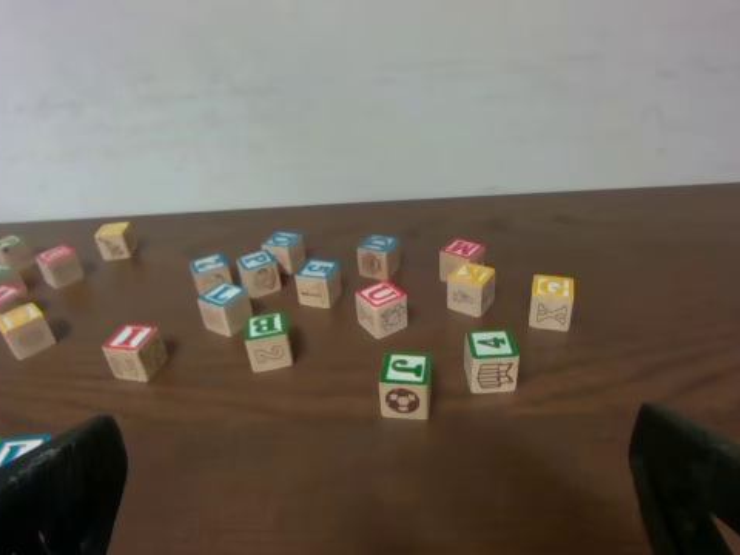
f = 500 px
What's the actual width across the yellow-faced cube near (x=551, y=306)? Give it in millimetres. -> 30 millimetres
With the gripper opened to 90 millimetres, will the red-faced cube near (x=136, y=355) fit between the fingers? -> yep
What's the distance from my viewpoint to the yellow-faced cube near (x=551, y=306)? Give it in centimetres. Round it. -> 38 centimetres
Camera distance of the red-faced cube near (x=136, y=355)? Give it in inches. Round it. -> 14 inches
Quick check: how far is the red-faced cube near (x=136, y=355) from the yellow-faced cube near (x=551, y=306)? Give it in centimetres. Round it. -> 31 centimetres
